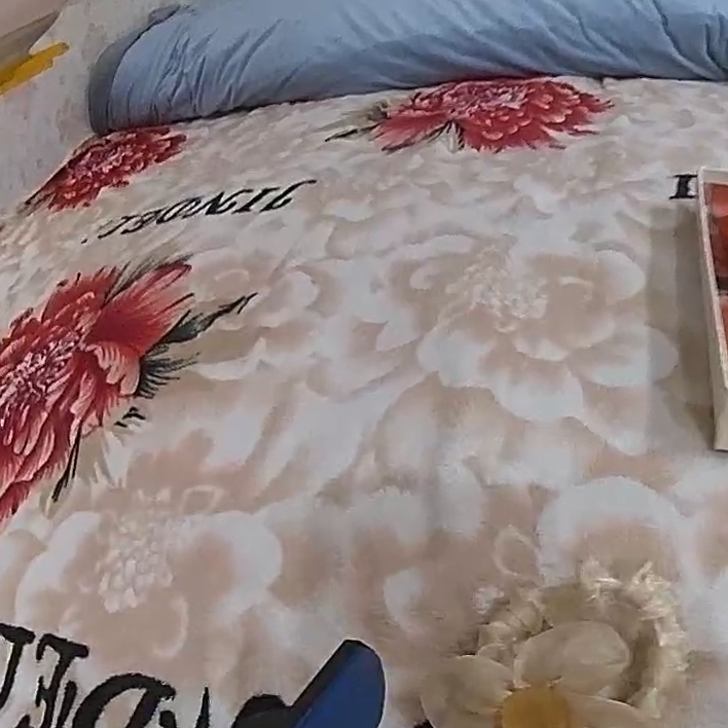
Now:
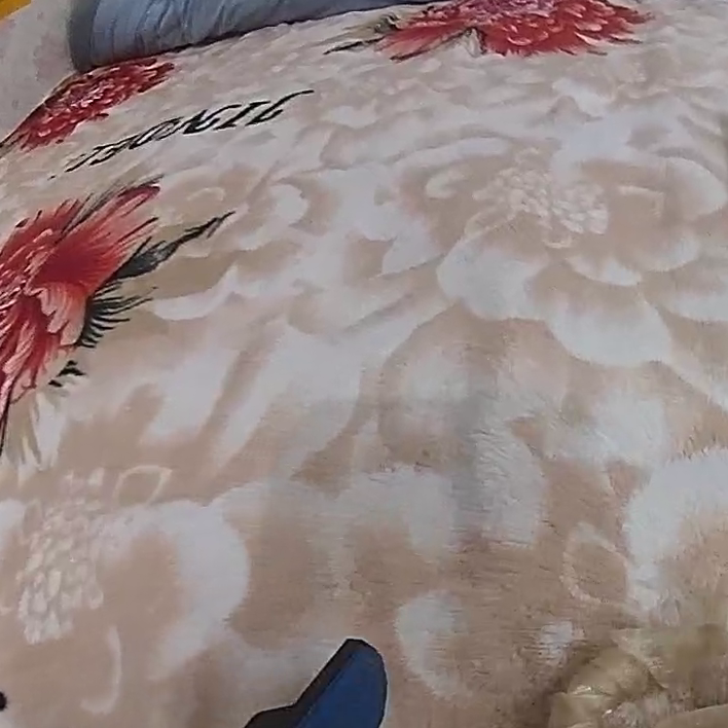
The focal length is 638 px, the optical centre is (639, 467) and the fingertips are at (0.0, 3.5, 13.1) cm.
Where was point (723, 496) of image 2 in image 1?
[607, 508]
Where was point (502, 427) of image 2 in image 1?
[458, 462]
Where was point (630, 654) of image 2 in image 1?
[529, 601]
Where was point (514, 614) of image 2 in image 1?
[460, 581]
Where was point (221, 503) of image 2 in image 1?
[263, 513]
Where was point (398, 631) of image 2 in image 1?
[384, 594]
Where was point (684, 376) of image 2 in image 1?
[589, 427]
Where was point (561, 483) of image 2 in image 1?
[496, 500]
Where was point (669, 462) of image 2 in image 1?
[573, 485]
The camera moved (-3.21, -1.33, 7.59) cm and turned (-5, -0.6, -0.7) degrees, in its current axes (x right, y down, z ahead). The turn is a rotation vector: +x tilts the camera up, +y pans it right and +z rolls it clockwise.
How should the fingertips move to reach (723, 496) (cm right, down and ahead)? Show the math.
Same point in image 1: (607, 508)
Lens distortion: small
With the camera's turn undone = (607, 508) rotated by (5, 0.6, 0.7) degrees = (614, 452)
Disparity in x = 614 - 723 = -109 px
Pixels from centre = 614 - 639 = -25 px
Depth = (focal length * move right - pixels from centre * move ahead) / disparity = (638 * (-3.21) - (-25) * 7.59) / (-109) = (-2047.98 - (-189.75)) / (-109) = -1858.23 / (-109) = 17.0 cm
Right of the camera = (x - centre x) * depth / focal length = (723 - 639) * 17.0 / 638 = 2.2 cm
Down from the camera = (y - centre y) * depth / focal length = (496 - 467) * 17.0 / 638 = 0.8 cm
Offset = (right, down, depth) - fingertips = (2.2, 0.8, 17.0) - (0.0, 3.5, 13.1) = (2.2, -2.7, 3.9) cm
Between the fingers? no
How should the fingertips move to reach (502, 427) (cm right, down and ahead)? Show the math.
Same point in image 1: (458, 462)
Lens distortion: too large to triangulate
Estimated depth ≈ 17.5 cm
Right of the camera = (x - centre x) * depth / focal length = (502 - 639) * 17.5 / 638 = -3.8 cm
Down from the camera = (y - centre y) * depth / focal length = (427 - 467) * 17.5 / 638 = -1.1 cm
Offset = (right, down, depth) - fingertips = (-3.8, -1.1, 17.5) - (0.0, 3.5, 13.1) = (-3.8, -4.6, 4.4) cm
Between the fingers? no
